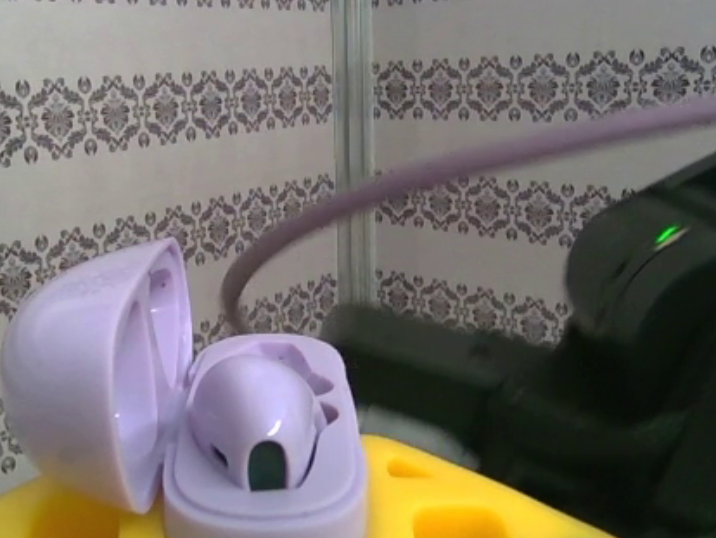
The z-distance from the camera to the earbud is 2.4 inches.
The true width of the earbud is 0.5 inches.
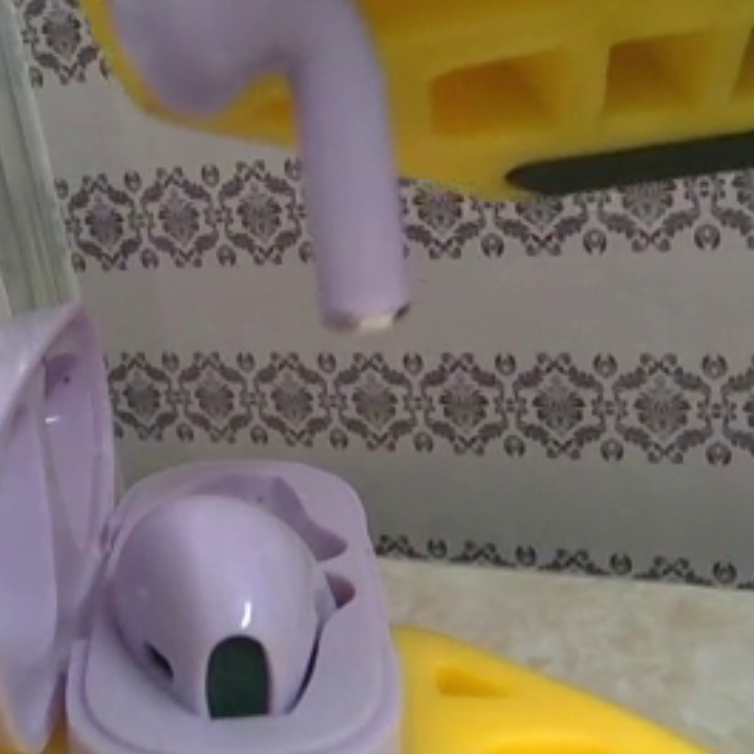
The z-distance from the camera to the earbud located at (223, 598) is 2.5 inches.
